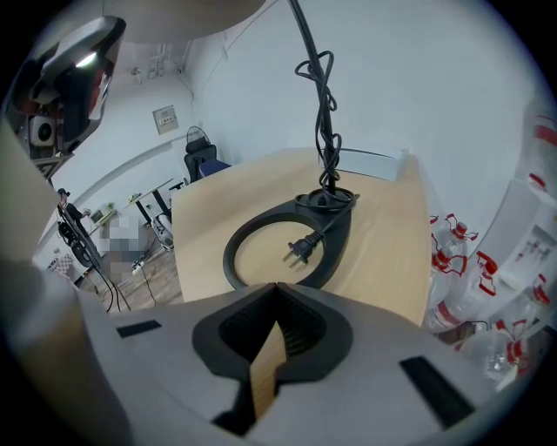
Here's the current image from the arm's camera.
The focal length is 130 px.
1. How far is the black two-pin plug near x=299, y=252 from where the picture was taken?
13.9 cm
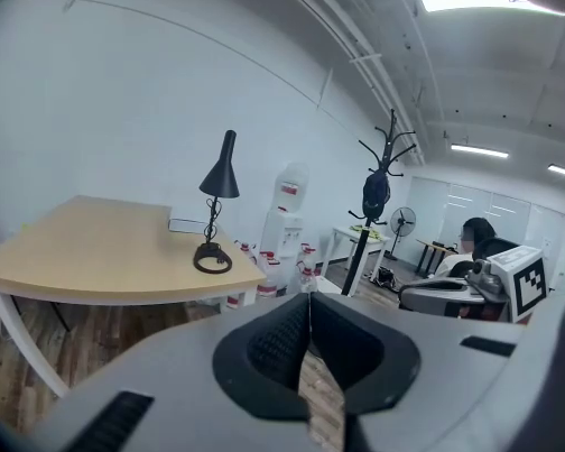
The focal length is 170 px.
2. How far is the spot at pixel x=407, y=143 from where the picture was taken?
271.8 cm
